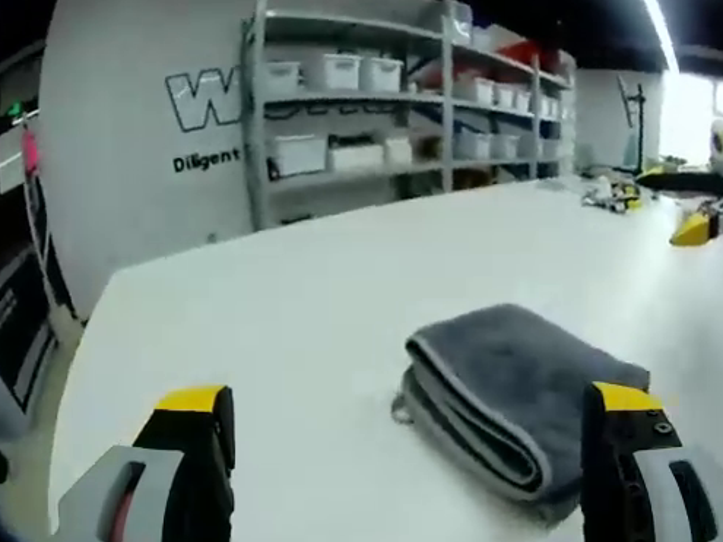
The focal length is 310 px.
Please verify whether the lens is less than 0.18 m from the white table at [311, 313]. Reply YES or NO.

NO

how far is the folded grey terry towel at [516, 401] from the white table at [311, 313] in real life

0.30 m

What is the Euclidean distance between the surface at [492, 25] and the white wall at [202, 101]?

4.05 m

Distance from camera: which is greater, the surface at [205, 376] or the folded grey terry towel at [516, 401]?

the surface at [205, 376]

